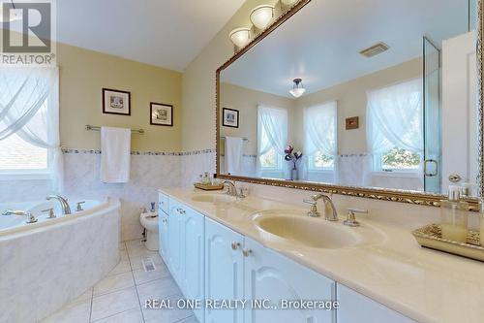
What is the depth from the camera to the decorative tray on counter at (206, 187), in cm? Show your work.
Edge pixels: (193, 185), (224, 186)
Actual size parallel to the image plane ≈ 28.2 cm
Apparent size = √((224 - 193)² + (186 - 185)²) = 31 px
Focal length ≈ 210 px
Depth = focal length × actual size / apparent size = 210 × 28.2 / 31 = 191.0 cm
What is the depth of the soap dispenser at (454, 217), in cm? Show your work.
Edge pixels: (454, 185), (454, 241)
Actual size parallel to the image plane ≈ 17.0 cm
Apparent size = 241 - 185 = 56 px
Depth = focal length × actual size / apparent size = 210 × 17.0 / 56 = 63.8 cm
